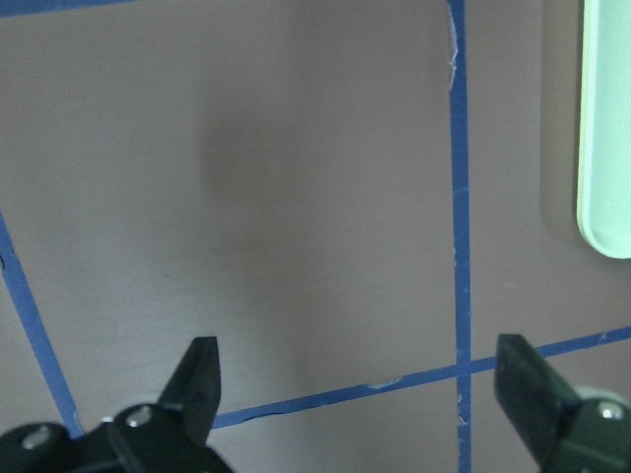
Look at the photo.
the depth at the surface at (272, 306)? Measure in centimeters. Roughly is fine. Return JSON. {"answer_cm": 27}
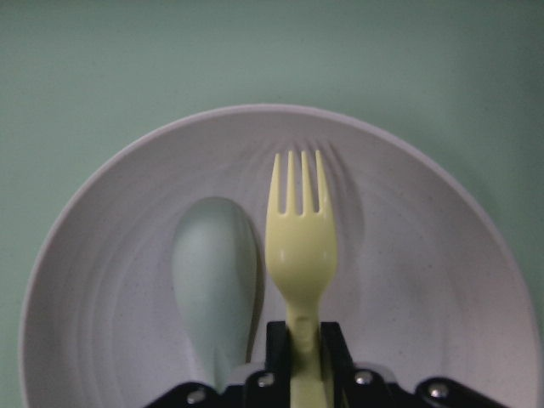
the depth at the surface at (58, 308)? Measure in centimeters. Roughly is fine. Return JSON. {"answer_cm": 17}
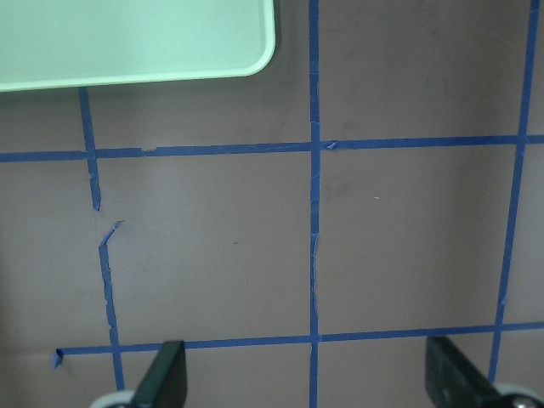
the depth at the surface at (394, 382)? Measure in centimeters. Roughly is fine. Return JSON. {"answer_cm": 52}
